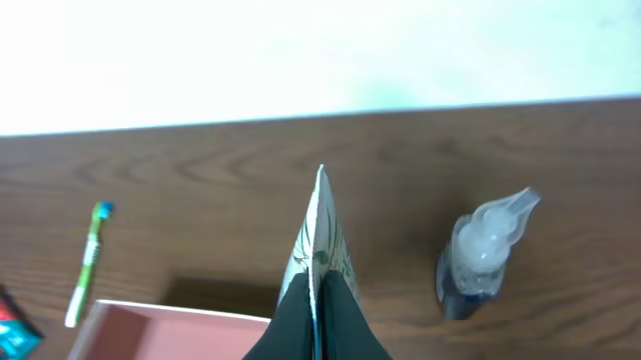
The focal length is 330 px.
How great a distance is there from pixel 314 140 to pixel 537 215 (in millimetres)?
327

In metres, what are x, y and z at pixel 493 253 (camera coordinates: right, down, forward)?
(0.143, 0.061, 0.262)

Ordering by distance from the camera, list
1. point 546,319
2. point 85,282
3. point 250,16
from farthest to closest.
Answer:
point 85,282, point 250,16, point 546,319

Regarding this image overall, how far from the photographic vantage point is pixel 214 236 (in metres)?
0.461

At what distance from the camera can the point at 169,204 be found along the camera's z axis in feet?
1.655

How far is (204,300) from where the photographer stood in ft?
1.350

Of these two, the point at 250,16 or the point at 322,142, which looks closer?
the point at 250,16

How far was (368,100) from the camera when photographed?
0.519 meters

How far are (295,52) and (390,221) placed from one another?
265mm

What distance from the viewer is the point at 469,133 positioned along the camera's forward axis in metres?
0.494

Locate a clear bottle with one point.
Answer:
(481, 251)

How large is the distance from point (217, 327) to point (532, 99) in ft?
1.827

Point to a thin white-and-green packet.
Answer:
[321,225]

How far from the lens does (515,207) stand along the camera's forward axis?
25.0 centimetres

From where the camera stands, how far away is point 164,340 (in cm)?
38.9

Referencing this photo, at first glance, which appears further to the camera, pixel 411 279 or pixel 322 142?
pixel 322 142

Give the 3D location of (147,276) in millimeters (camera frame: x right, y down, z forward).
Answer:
(-232, 134, 441)

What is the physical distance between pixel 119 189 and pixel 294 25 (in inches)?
15.32

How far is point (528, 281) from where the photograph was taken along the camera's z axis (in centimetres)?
36.7
